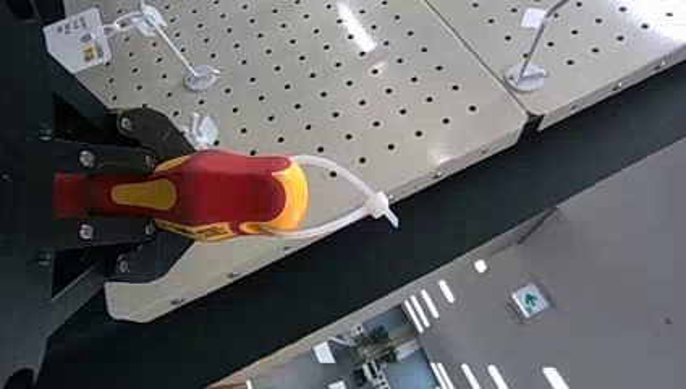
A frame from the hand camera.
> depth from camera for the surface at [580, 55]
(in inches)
13.3
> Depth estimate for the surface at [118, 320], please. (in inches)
11.9
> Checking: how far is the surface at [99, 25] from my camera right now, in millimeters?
301
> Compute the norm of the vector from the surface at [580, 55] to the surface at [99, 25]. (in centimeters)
44.2
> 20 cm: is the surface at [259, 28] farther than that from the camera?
yep
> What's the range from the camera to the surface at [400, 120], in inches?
13.0
